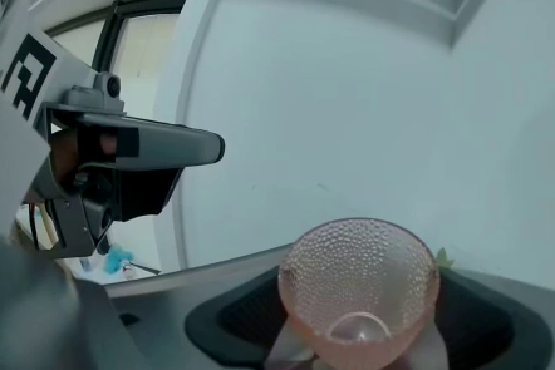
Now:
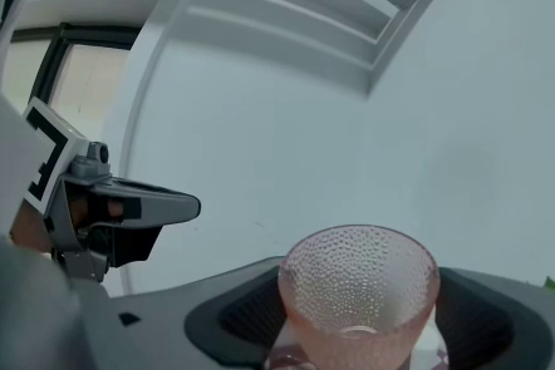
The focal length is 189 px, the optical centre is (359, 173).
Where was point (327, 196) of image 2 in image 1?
[397, 162]
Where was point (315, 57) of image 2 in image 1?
[389, 2]
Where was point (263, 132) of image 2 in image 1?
[329, 84]
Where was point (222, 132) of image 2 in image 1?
[285, 84]
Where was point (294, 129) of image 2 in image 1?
[365, 83]
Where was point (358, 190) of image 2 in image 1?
[434, 158]
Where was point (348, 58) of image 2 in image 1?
[426, 5]
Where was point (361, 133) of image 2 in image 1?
[441, 93]
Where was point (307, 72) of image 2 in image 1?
[379, 18]
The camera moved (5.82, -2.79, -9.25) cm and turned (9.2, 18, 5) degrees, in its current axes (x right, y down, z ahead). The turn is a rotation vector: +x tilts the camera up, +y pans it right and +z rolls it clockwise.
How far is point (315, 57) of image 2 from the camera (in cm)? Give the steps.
Same point in image 1: (389, 2)
Lens distortion: too large to triangulate
Estimated depth: about 75.0 cm
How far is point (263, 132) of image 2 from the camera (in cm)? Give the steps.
Same point in image 1: (329, 84)
Lens distortion: too large to triangulate
Estimated depth: about 65.3 cm
